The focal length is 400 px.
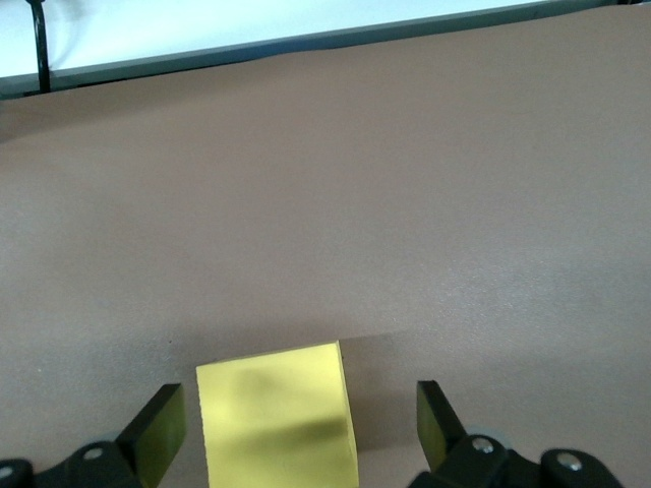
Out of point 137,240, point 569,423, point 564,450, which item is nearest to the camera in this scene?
point 564,450

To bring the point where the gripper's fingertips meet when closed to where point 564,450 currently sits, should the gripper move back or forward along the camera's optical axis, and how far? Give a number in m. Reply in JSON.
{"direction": "back", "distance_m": 0.064}

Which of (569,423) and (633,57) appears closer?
(569,423)

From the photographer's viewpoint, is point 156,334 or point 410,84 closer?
point 156,334

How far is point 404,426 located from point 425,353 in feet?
0.139

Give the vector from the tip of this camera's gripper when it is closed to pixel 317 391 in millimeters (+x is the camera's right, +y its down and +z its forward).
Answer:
(7, 3, 5)

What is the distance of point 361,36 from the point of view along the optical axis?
0.284 m

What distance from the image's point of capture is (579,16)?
269 mm

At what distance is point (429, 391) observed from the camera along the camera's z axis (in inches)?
5.38

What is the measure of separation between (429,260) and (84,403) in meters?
0.224

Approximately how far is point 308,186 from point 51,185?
174 mm

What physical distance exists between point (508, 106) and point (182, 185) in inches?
8.70

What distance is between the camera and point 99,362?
9.32 inches

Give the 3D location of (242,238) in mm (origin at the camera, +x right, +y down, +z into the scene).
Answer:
(-54, -5, 249)

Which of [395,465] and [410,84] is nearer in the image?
[395,465]

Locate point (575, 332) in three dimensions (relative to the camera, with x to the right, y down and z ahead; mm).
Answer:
(144, 51, 227)

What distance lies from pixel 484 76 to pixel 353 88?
0.089 meters

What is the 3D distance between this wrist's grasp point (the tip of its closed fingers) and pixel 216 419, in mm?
40

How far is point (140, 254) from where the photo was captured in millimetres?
250

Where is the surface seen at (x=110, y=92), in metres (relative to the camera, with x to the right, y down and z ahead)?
(-0.153, -0.108, 0.274)

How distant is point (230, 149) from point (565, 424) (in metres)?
0.259

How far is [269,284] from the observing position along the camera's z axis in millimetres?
242

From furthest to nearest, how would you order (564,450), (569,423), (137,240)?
(137,240), (569,423), (564,450)

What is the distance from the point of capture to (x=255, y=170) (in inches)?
10.14

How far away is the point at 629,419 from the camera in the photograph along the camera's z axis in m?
0.215

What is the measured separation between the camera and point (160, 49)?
0.938ft

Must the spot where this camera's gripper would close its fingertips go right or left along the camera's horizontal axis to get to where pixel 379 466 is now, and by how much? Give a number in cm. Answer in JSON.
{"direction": "right", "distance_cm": 4.0}
